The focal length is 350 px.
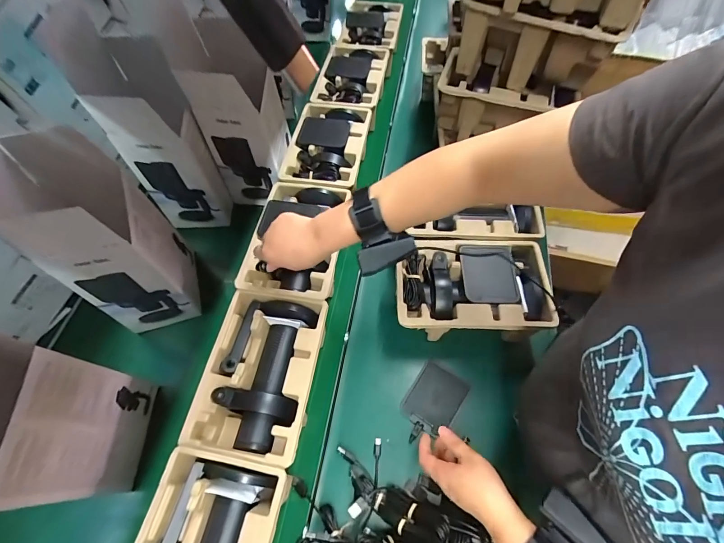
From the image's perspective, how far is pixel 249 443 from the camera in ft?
1.51

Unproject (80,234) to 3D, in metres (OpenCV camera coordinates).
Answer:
(-0.449, -0.058, 0.554)

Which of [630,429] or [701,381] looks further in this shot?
[630,429]

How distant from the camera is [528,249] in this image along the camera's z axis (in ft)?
1.85

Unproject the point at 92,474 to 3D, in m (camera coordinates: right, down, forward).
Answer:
(-0.335, 0.252, 0.432)

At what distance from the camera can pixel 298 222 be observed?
1.451ft

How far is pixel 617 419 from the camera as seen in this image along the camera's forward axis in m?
0.24

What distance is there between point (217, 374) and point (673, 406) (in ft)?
1.57

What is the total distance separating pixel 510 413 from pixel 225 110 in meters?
0.66

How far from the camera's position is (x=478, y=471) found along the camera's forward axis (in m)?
0.38

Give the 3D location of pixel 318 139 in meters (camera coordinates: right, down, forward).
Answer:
(-0.089, -0.267, 0.704)

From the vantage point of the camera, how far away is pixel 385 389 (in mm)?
594

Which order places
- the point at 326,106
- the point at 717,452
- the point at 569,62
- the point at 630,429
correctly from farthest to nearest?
the point at 326,106 > the point at 569,62 > the point at 630,429 > the point at 717,452

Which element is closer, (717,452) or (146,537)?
(717,452)

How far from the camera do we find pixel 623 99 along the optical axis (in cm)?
24.8

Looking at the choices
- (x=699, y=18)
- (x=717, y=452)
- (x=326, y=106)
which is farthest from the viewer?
(x=699, y=18)

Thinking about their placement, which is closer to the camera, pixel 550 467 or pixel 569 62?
pixel 550 467

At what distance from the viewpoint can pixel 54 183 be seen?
50.2 centimetres

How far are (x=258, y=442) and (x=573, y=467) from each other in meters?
0.36

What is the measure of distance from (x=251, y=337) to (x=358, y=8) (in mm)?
996

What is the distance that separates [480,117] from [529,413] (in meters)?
0.49

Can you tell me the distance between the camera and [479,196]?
365 millimetres

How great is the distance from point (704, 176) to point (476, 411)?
1.423ft
